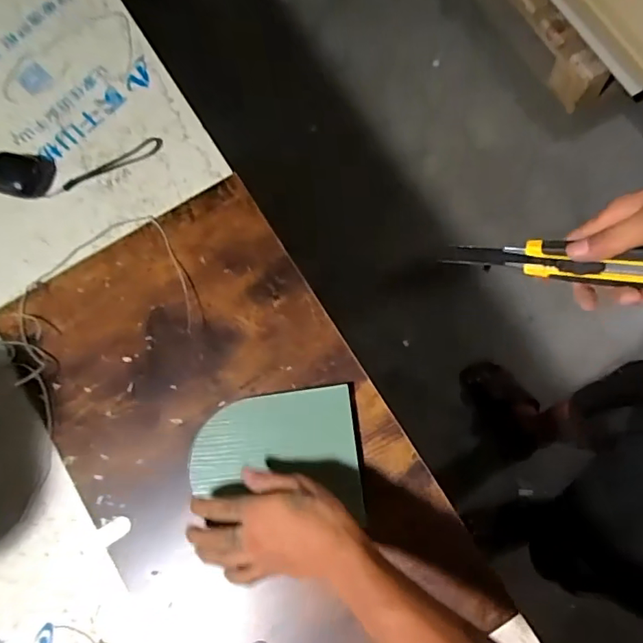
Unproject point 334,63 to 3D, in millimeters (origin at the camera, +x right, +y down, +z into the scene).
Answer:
(52, -827, 1787)

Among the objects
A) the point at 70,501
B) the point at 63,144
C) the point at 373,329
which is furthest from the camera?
the point at 373,329

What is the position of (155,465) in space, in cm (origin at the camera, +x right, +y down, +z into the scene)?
(-17.2, 15.3, 55.8)

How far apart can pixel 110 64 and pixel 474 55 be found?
1.365 meters

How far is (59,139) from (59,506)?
0.432 meters

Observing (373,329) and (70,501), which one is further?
(373,329)

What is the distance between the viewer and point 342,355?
1.877 ft

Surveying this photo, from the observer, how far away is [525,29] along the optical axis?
1683mm

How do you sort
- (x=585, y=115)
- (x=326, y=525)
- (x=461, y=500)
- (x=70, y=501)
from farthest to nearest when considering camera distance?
(x=585, y=115) > (x=461, y=500) > (x=70, y=501) > (x=326, y=525)

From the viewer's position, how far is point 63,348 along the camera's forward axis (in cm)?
60.6

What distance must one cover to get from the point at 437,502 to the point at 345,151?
144.8 cm

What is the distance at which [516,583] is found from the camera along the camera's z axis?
1171 mm

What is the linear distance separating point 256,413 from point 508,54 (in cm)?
163.4

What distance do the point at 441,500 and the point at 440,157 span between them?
1468mm

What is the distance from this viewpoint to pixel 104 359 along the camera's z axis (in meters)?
0.596

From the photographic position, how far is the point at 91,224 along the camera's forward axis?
0.659 metres

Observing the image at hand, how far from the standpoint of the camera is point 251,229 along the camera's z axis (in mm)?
625

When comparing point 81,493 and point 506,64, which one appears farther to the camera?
point 506,64

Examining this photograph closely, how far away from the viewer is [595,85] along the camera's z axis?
1.545 m

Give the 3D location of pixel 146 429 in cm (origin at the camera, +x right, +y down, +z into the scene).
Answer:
(-18.4, 11.7, 57.0)

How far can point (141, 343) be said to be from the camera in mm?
596

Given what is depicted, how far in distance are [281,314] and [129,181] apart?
25.1cm
